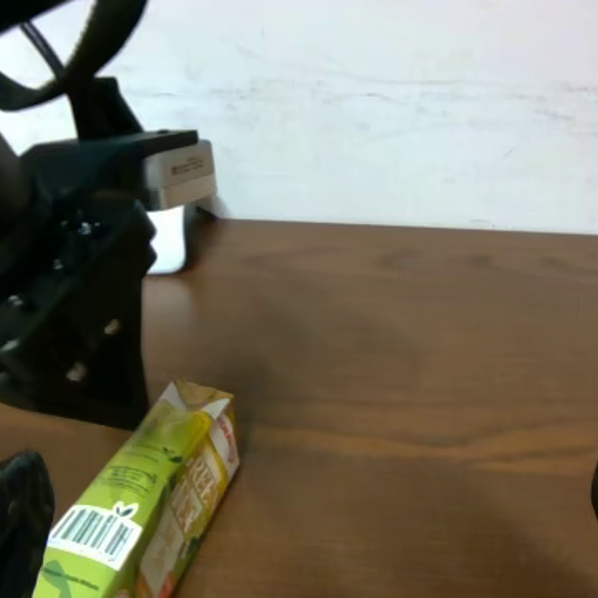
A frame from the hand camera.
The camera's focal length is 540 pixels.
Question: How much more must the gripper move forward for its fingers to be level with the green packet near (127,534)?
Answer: approx. 3.2 in

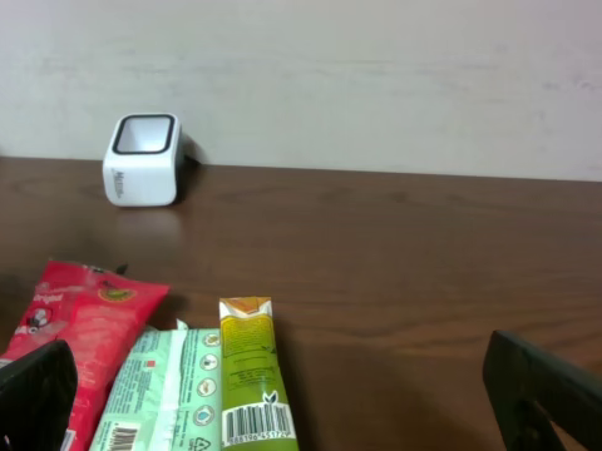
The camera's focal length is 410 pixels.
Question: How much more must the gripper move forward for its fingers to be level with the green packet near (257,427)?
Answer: approx. 2.6 in

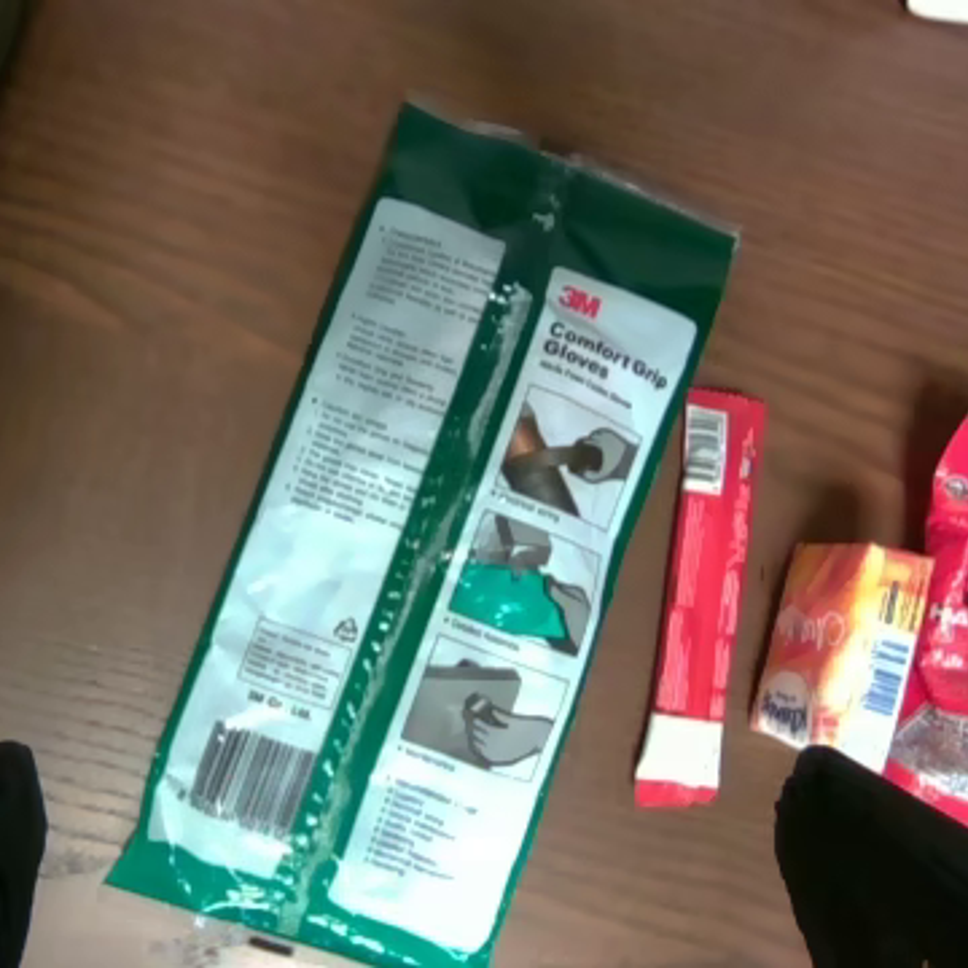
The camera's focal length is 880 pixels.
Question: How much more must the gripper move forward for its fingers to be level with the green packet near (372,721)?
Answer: approx. 6.6 in

